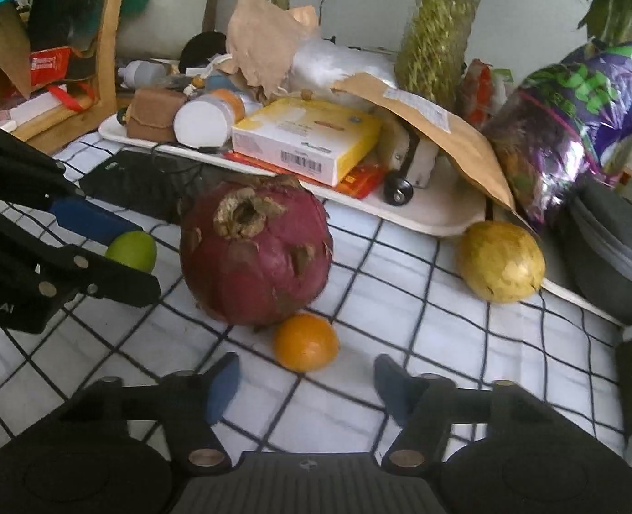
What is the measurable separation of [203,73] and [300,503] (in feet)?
1.112

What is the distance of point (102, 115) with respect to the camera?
64.2cm

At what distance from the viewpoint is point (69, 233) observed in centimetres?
21.5

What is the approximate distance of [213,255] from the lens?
139 millimetres

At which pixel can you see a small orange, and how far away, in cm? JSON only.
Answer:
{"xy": [306, 342], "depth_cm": 15.2}

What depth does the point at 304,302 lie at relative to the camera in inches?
6.19

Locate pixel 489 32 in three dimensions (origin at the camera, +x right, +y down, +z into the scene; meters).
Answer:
(0.416, -0.544, 0.609)

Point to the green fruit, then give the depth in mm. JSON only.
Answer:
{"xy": [134, 248], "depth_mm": 158}

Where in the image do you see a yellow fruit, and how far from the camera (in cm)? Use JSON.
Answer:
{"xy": [500, 261], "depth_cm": 18.7}

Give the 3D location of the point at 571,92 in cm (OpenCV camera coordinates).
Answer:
(21.2, -14.1, 20.0)

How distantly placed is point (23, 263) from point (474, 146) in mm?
299

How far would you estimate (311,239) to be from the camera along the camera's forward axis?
0.149 metres

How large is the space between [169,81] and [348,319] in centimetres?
31.4

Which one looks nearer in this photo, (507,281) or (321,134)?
(507,281)

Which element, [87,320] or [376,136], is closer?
[87,320]

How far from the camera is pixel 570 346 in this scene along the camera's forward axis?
0.616 feet

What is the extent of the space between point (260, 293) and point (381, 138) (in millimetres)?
230

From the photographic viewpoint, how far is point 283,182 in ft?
0.498

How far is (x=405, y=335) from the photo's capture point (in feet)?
0.609

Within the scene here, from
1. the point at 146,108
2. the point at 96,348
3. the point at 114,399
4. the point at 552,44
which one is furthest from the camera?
the point at 552,44
